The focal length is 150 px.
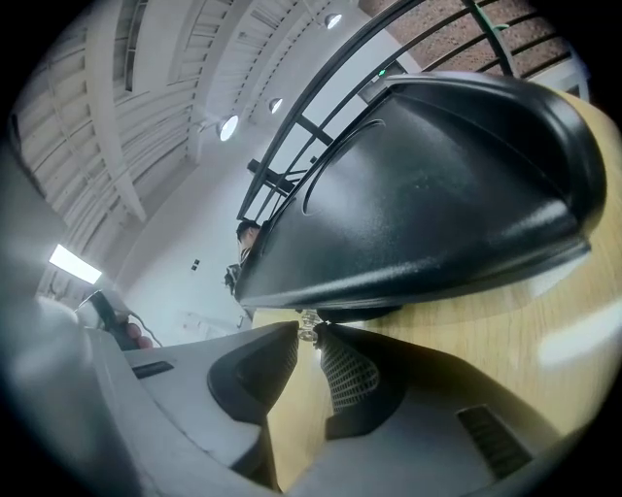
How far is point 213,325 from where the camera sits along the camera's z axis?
2936 mm

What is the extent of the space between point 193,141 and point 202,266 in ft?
12.453

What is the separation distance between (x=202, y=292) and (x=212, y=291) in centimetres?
25.1

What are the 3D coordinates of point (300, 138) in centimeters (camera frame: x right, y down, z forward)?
(-40.9, -591.1, 662.9)

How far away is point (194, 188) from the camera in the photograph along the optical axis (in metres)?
3.713

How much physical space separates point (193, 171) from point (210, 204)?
55.63 inches

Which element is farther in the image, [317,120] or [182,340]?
[317,120]

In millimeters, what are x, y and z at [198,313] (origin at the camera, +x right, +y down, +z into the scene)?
(-2671, 1518, 2946)

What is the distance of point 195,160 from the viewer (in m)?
3.770

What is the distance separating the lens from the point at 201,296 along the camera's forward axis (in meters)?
3.172

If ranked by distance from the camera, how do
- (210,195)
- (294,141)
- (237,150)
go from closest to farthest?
(210,195) < (237,150) < (294,141)

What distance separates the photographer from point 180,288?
2.901m

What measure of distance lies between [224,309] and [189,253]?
172.9 centimetres

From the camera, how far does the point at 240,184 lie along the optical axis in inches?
187.33

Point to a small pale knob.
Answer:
[308, 323]

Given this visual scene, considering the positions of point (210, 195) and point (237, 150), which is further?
point (237, 150)

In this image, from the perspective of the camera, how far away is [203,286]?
3.276 m

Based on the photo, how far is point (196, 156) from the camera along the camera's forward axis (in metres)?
3.642
